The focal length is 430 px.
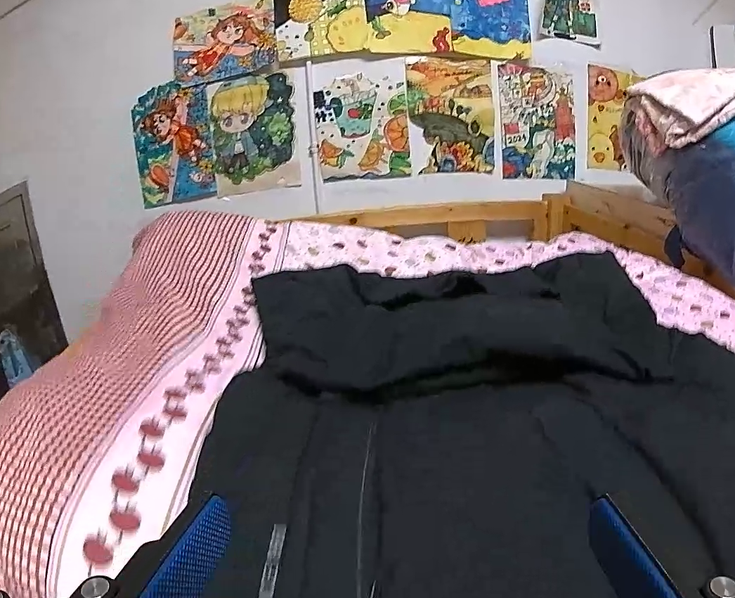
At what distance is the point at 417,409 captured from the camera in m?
0.302

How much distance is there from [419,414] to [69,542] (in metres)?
0.241

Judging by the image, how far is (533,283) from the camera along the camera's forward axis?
1.959 feet

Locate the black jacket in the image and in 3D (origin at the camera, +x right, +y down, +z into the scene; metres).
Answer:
(486, 481), at (0.066, 0.101, 0.220)

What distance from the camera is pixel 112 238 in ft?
3.973

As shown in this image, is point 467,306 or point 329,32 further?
point 329,32

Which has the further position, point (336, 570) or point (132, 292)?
point (132, 292)

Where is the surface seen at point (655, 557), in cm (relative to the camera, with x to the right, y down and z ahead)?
(5.8, 5.0, 6.1)

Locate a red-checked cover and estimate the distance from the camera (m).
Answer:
[65,404], 0.277 m

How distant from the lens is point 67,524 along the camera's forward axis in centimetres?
16.7

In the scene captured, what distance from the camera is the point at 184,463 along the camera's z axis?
0.240 metres

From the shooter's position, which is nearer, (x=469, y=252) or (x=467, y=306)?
(x=467, y=306)

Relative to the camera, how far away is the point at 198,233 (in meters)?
0.664

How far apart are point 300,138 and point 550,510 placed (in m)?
1.157

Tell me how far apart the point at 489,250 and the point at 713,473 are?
0.594m

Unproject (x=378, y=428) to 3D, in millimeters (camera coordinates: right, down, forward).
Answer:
(7, 84, 274)

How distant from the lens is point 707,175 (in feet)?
1.727

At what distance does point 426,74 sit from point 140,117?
83.2cm

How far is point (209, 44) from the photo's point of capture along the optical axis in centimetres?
103.6

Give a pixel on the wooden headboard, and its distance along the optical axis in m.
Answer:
[451,221], 1.219 m
